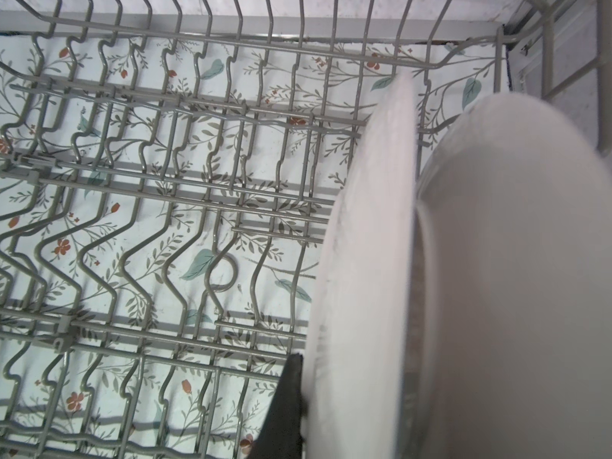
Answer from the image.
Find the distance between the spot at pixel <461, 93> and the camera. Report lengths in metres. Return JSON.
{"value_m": 0.229}
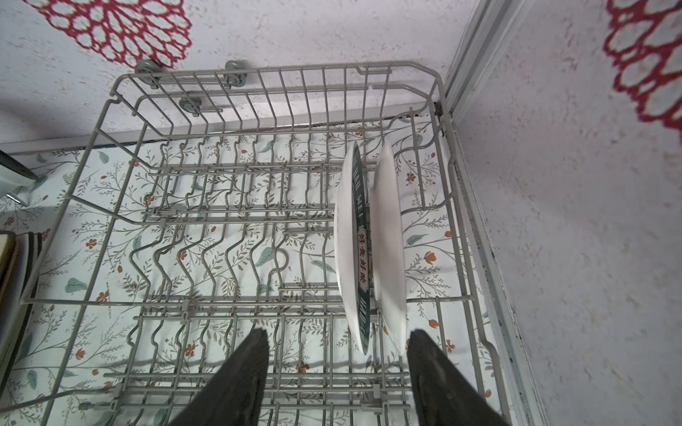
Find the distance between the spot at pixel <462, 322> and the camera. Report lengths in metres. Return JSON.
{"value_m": 0.285}
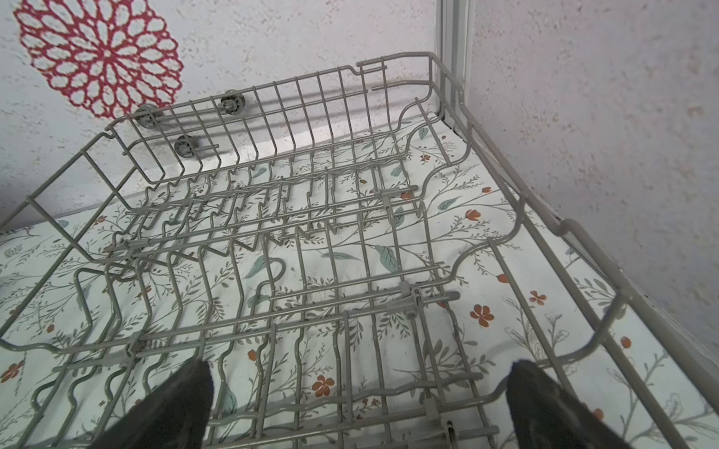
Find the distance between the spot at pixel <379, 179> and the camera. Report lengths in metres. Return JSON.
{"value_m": 0.381}
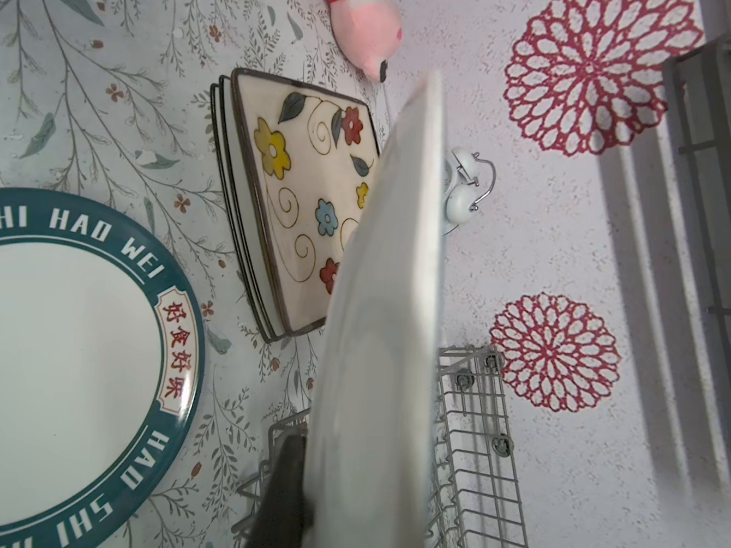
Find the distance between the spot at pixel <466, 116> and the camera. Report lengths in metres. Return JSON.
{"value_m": 0.594}
